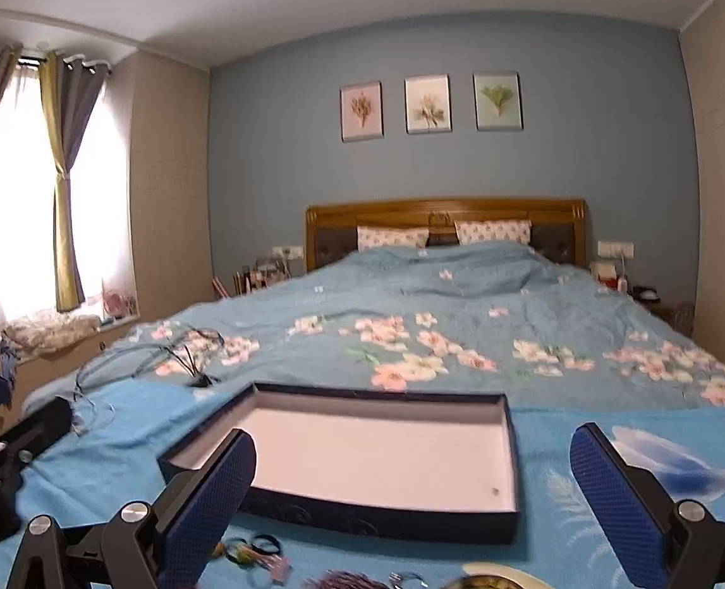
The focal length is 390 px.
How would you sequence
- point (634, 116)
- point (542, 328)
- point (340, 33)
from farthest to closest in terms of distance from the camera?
point (340, 33), point (634, 116), point (542, 328)

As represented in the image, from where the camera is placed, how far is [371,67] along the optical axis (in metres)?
2.350

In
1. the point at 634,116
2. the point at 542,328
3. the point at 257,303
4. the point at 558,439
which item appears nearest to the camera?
the point at 558,439

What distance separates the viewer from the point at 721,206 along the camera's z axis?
149.4 cm

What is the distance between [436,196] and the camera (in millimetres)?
2368

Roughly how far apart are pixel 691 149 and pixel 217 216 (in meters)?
3.507

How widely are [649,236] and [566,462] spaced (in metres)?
2.372

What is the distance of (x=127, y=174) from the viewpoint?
7.115 ft

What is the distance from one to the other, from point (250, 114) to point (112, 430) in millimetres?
2858

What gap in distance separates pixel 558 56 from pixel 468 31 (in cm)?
61.4

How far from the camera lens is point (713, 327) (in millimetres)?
1620

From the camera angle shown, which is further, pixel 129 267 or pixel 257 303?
pixel 129 267

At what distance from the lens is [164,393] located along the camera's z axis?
19.46 inches

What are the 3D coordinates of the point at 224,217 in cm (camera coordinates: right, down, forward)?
(-111.3, -61.9, 293.4)

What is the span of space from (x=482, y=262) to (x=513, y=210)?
50.6cm

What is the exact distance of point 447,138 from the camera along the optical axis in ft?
7.471

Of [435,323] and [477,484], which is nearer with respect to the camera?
[477,484]

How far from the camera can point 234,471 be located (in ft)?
0.303

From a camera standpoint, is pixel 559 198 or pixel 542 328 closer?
pixel 542 328

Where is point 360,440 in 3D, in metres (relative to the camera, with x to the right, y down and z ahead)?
(-0.004, 0.143, 0.364)

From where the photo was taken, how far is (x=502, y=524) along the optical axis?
0.668 feet

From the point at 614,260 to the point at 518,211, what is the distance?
2.304ft

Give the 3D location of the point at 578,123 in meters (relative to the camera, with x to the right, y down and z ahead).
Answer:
(1.294, -1.102, 1.980)
